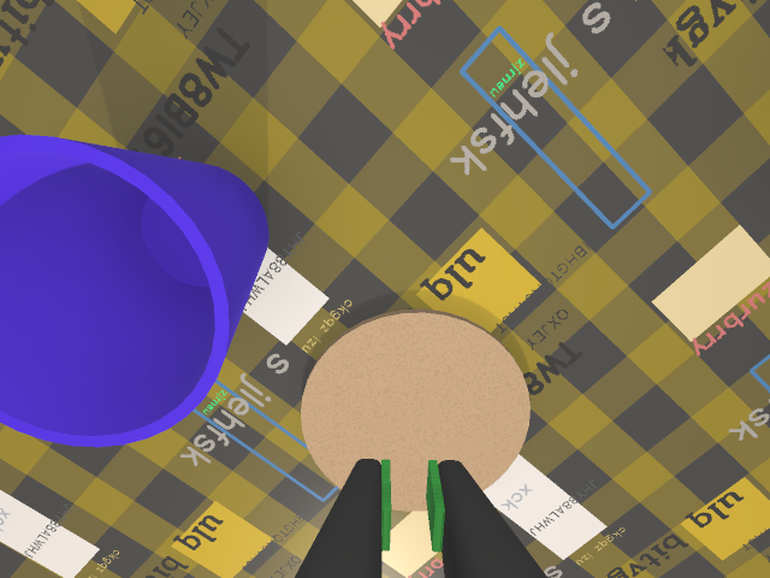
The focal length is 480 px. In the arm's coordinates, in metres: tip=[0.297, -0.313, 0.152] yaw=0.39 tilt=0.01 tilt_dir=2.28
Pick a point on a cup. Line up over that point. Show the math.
Cup: at (117, 287)
Spot straight below the gripper: (397, 331)
Error right in the image ≈ -0.092 m
Error up in the image ≈ 0.023 m
Image right, in the arm's axes = (cos(yaw), sin(yaw)) = (cos(0.39), sin(0.39)) = (0.925, 0.380)
Image up, in the arm's axes = (-sin(yaw), cos(yaw)) = (-0.380, 0.925)
Move = error right × image right + error up × image up = -0.092 × (0.925, 0.380) + 0.023 × (-0.380, 0.925) = (-0.094, -0.014) m
New position = tip + move = (0.297, -0.313) + (-0.094, -0.014) = (0.203, -0.327) m
Distance to move = √((-0.094)² + (-0.014)²) = 0.095 m
Already lined up (within 0.02 m)? 0.095 ≥ 0.02, so no
